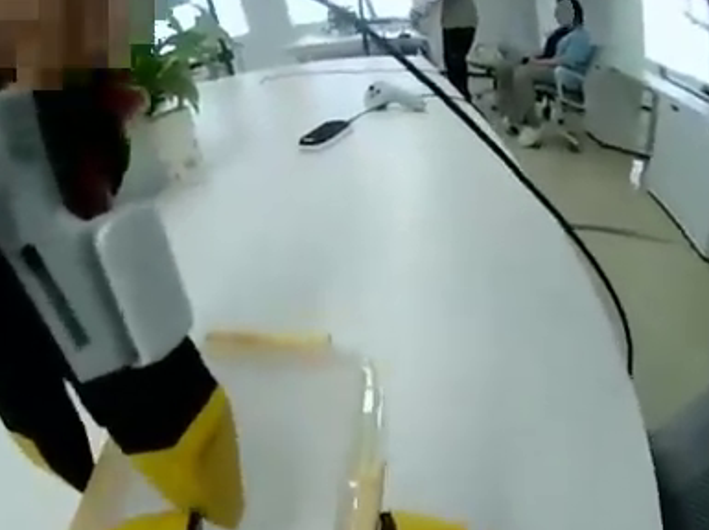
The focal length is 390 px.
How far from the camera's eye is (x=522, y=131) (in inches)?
118.60

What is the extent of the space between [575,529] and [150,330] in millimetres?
220

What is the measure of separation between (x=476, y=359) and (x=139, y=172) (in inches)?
19.74

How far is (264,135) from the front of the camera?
2.224ft

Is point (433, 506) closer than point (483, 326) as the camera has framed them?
Yes

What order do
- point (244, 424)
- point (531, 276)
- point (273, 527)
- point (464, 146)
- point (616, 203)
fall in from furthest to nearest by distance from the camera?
point (616, 203)
point (464, 146)
point (531, 276)
point (244, 424)
point (273, 527)

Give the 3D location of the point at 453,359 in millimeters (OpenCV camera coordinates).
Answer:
(67, 60, 248)

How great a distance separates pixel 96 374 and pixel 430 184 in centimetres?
42.9

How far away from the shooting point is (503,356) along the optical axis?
24.8 cm

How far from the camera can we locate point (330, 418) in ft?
0.715

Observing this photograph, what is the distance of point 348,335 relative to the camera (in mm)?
271

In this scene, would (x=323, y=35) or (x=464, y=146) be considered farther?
(x=323, y=35)

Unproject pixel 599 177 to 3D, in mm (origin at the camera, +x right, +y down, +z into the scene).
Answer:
(1889, -743, 2516)

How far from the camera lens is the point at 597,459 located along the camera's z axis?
17.9 centimetres

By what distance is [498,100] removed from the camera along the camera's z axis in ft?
10.193

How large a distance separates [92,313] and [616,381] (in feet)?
0.962

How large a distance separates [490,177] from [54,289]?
485 mm

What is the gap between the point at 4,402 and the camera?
0.089m

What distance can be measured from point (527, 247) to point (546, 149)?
3.091 m

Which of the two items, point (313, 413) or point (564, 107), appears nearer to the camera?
point (313, 413)

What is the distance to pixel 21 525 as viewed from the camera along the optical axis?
142 millimetres

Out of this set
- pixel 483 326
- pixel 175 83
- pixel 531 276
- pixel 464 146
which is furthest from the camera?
pixel 464 146

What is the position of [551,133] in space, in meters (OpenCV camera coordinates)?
(1.816, -1.254, 3.101)
